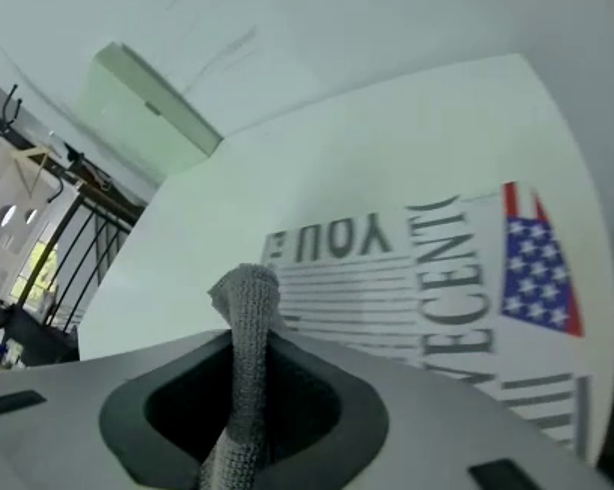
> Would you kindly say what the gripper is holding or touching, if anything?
The gripper appears to be holding a piece of grey knitted cloth.
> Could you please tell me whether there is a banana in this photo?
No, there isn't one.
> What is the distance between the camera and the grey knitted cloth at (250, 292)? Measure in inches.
roughly 3.8 inches
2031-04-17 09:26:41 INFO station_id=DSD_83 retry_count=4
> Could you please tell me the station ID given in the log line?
The station ID in the log line is DSD_83.
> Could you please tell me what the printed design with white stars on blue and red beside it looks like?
Part of an American flag
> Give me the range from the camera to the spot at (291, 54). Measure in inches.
roughly 10.0 inches
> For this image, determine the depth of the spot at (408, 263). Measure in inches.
roughly 4.4 inches
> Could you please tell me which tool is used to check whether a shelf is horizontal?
A spirit level
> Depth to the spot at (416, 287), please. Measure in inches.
roughly 4.1 inches
